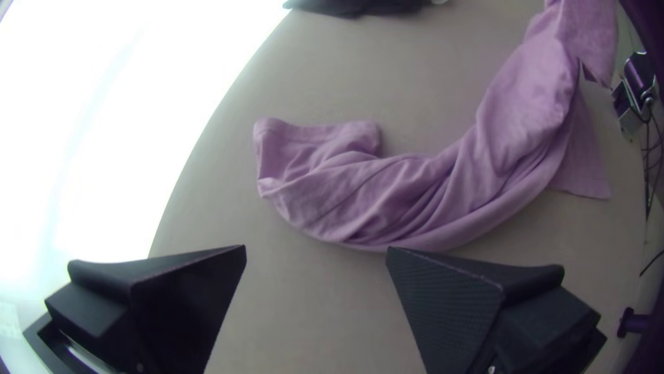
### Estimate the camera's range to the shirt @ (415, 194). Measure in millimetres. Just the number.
167

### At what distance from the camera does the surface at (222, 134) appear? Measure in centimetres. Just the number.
30.2

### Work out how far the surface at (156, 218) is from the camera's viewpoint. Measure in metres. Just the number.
0.305

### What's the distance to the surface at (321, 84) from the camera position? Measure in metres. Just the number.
0.275

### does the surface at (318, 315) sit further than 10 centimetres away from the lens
Yes.

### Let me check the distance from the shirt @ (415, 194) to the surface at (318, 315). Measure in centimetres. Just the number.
14.0

